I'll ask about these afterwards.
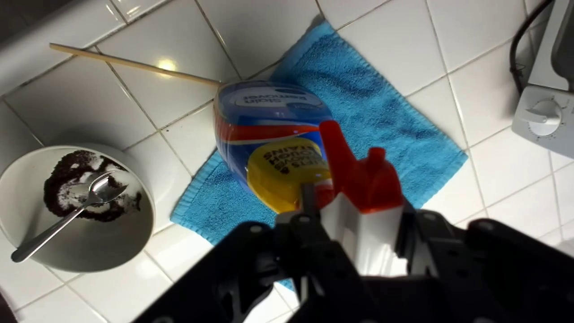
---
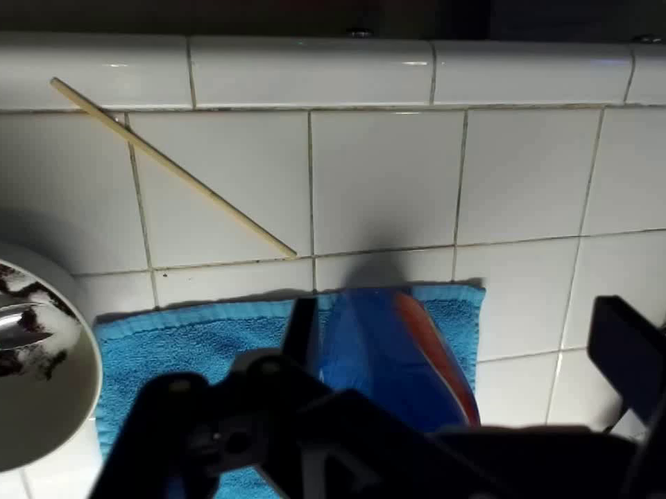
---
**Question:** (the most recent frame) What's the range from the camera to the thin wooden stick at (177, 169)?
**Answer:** Depth: 32.9cm.

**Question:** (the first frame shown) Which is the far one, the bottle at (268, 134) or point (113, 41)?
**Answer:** Point (113, 41), it's more distant.

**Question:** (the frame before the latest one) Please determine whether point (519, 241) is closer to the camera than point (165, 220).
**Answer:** Yes

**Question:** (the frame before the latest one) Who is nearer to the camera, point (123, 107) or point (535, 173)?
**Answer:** Point (123, 107) is nearer the lens.

